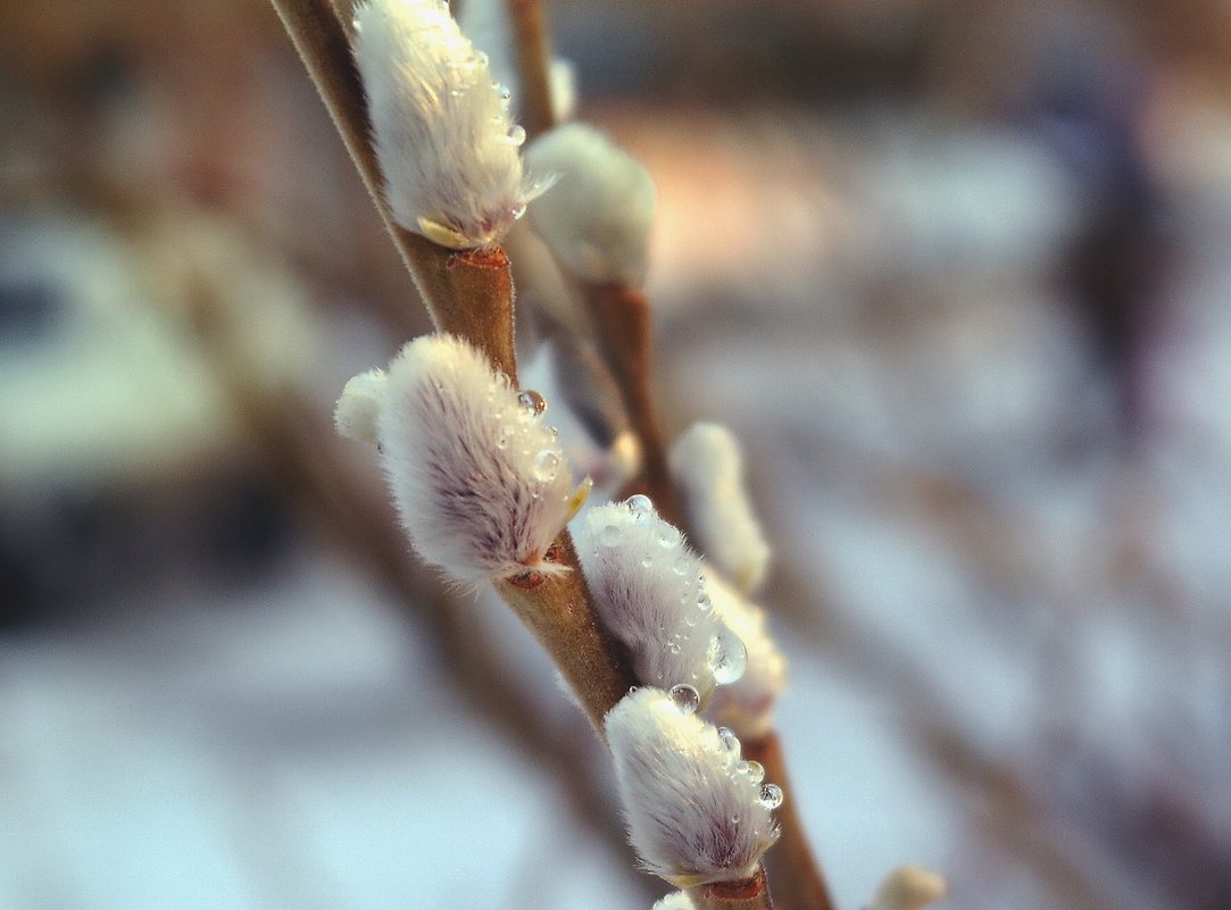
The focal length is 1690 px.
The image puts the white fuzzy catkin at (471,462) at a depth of 11 cm.
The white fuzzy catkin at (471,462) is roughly 1 cm across.
